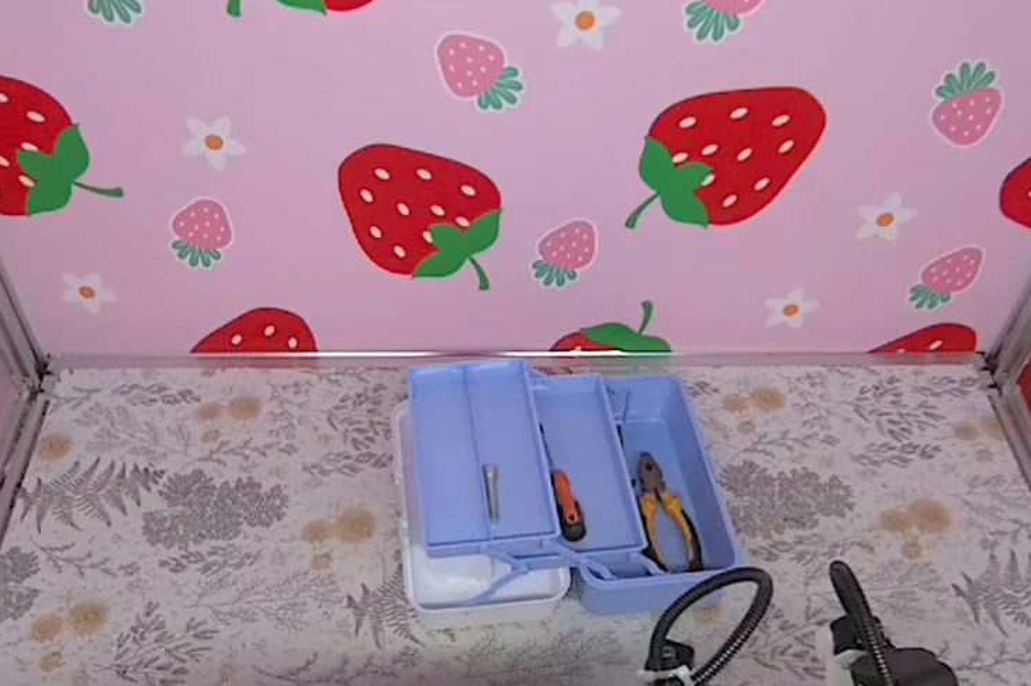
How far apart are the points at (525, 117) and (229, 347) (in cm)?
46.9
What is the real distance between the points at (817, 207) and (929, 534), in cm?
37.0
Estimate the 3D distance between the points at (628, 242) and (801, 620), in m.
0.446
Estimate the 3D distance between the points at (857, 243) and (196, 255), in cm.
74.7
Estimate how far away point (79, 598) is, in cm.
103.6
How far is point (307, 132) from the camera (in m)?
1.050
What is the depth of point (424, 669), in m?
0.981
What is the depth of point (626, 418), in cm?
117.0
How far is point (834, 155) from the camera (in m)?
1.069
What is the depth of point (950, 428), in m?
1.185
